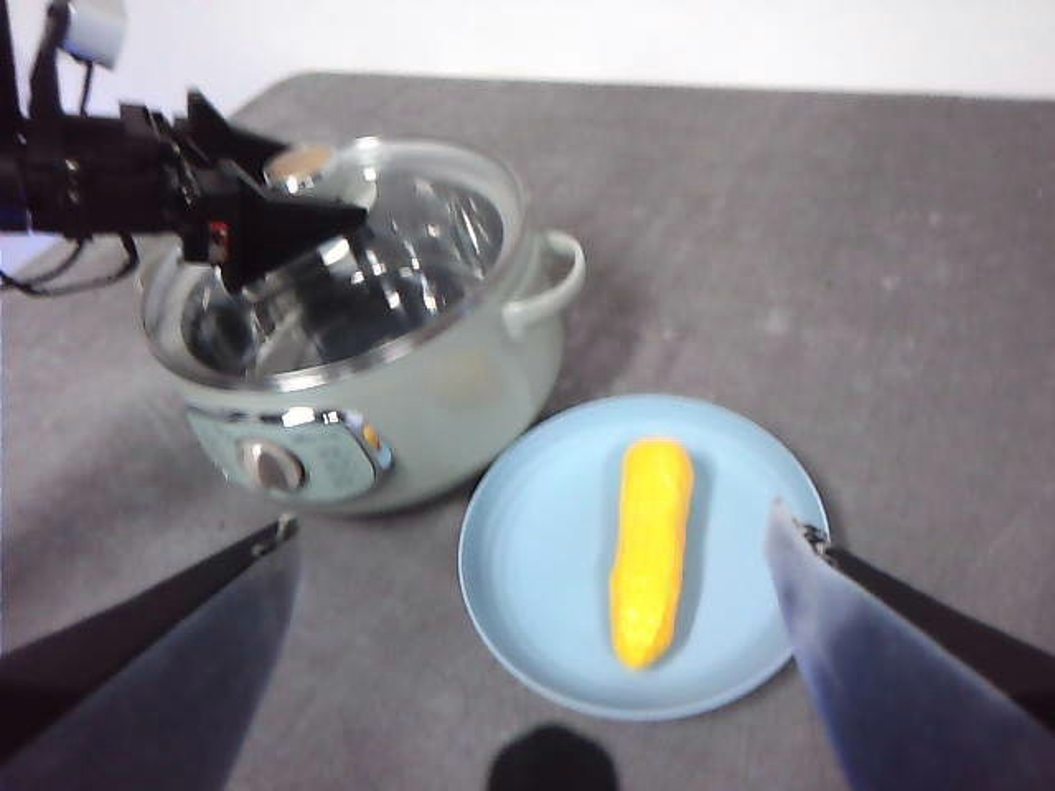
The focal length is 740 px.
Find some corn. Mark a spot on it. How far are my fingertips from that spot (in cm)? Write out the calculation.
Where the fingertips would meet: pixel (540, 536), depth ~ 13.4 cm
Corn: pixel (656, 465), depth ~ 41.2 cm
Ahead = object depth - fingertip depth = 41.2 - 13.4 = 27.8 cm
Right of the fingertips ~ 6.5 cm
Down from the fingertips ~ 1.4 cm
Distance = sqrt(ahead**2 + right**2 + down**2) = sqrt(27.8**2 + 6.5**2 + 1.4**2) = 28.6 cm
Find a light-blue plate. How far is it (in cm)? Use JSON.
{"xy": [539, 531], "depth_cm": 43.8}
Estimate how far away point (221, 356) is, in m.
0.452
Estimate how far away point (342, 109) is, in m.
0.909
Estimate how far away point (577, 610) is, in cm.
40.0
